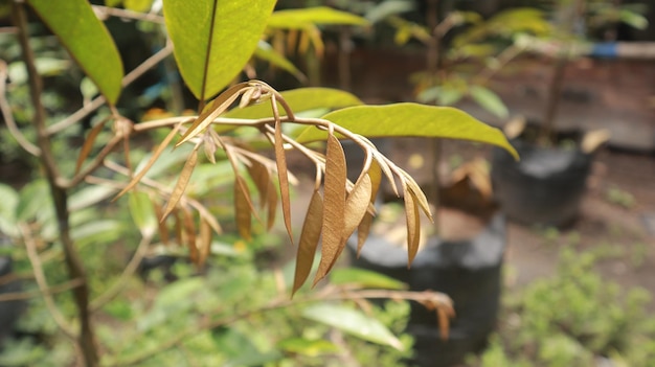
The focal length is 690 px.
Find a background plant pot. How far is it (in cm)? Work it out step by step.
Position in the image: (540, 183)
Opposite edges: (492, 181), (585, 184)
Size in the image = √((585 − 492)² + (184 − 181)²) = 93 px
Actual size ≈ 26.0 cm
Depth = focal length × actual size ÷ size in the image = 690 × 26.0 ÷ 93 = 192.9 cm
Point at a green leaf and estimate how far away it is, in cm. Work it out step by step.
Position in the image: (411, 123)
Opposite edges: (302, 130), (501, 132)
Size in the image = √((501 − 302)² + (132 − 130)²) = 199 px
Actual size ≈ 11.9 cm
Depth = focal length × actual size ÷ size in the image = 690 × 11.9 ÷ 199 = 41.3 cm
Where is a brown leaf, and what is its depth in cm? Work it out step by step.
Position in the image: (333, 207)
Opposite edges: (315, 284), (337, 139)
Size in the image = √((337 − 315)² + (284 − 139)²) = 147 px
Actual size ≈ 6.8 cm
Depth = focal length × actual size ÷ size in the image = 690 × 6.8 ÷ 147 = 31.9 cm
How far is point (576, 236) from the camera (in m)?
1.903
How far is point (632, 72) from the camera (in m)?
2.805
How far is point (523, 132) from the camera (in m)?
2.130
